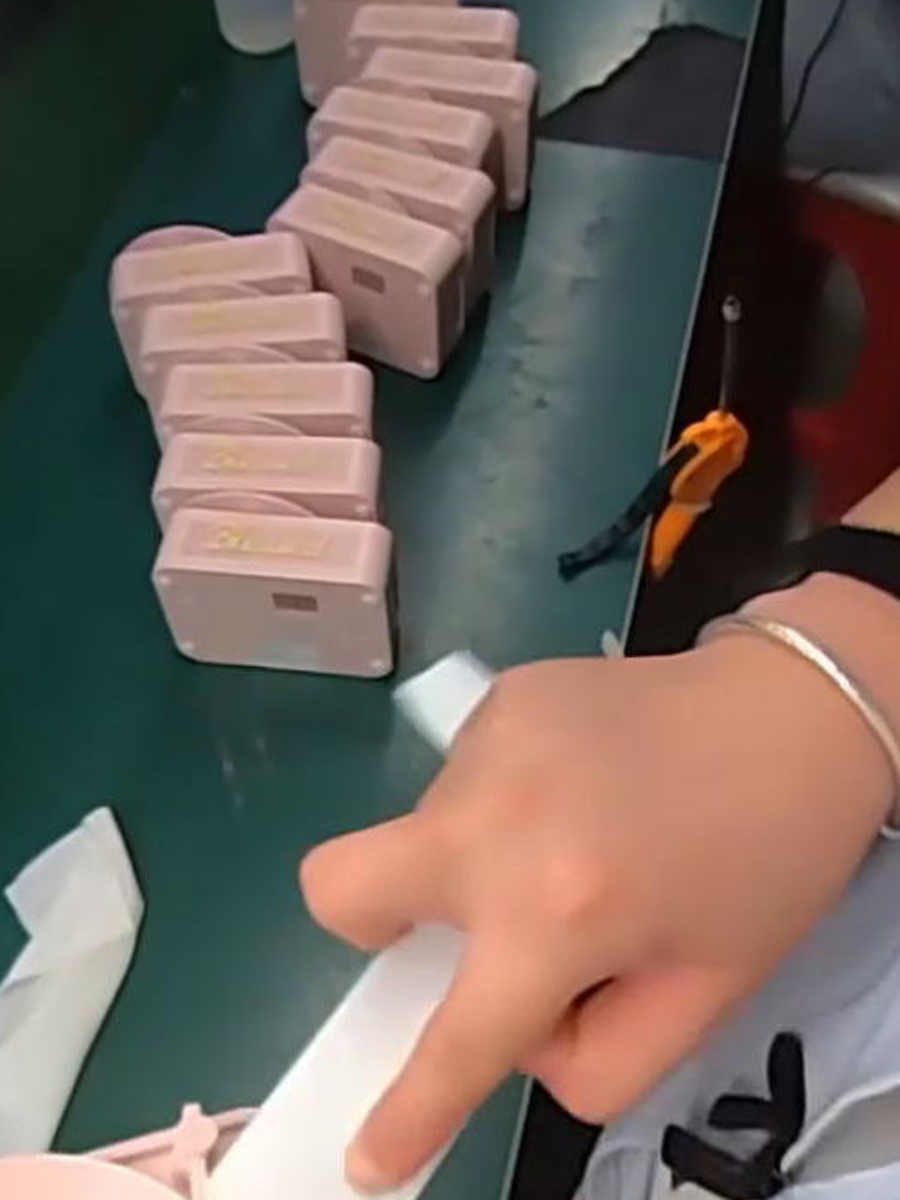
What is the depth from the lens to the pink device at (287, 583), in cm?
69.2
